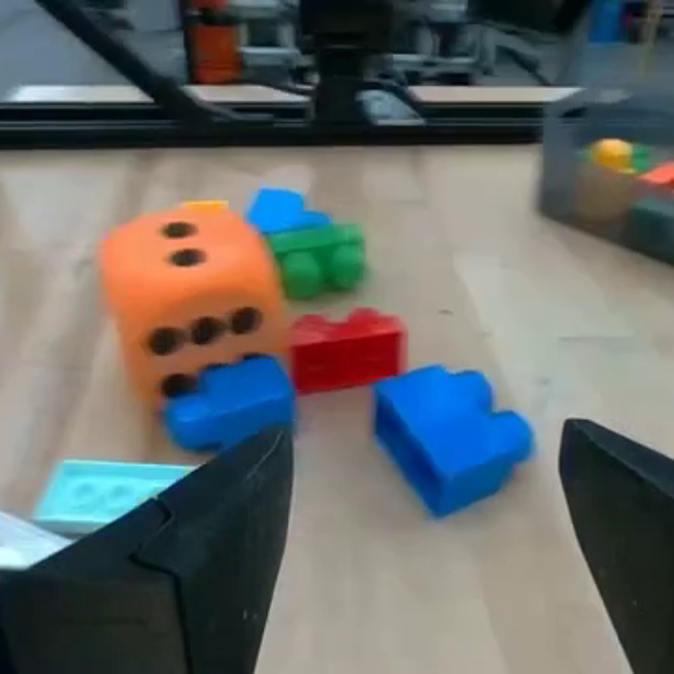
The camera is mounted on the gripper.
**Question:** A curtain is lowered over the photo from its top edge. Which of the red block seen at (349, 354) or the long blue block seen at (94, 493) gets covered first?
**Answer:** the red block

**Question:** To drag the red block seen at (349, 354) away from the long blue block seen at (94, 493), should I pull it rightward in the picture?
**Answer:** yes

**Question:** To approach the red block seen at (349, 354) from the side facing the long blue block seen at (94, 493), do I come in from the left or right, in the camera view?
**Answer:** left

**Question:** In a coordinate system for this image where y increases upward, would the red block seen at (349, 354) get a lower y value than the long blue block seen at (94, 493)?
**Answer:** no

